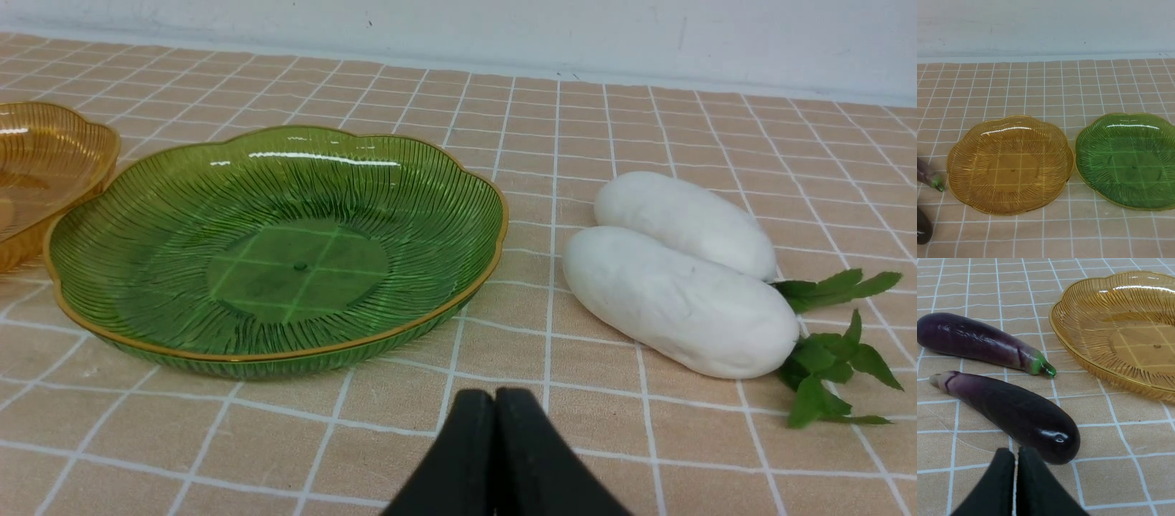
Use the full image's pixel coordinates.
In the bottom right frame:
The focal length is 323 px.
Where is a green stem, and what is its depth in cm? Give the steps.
Pixel: (1042, 366)
Endpoints: (1033, 362), (1053, 367)
Apparent span = sqrt((1053 - 1033)^2 + (367 - 362)^2) = 21 px
Physical span: about 2.1 cm
Depth = focal length * physical span / apparent span = 323 * 2.1 / 21 = 32.3 cm
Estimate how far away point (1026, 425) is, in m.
0.252
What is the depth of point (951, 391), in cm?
31.1
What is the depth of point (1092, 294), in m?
0.433
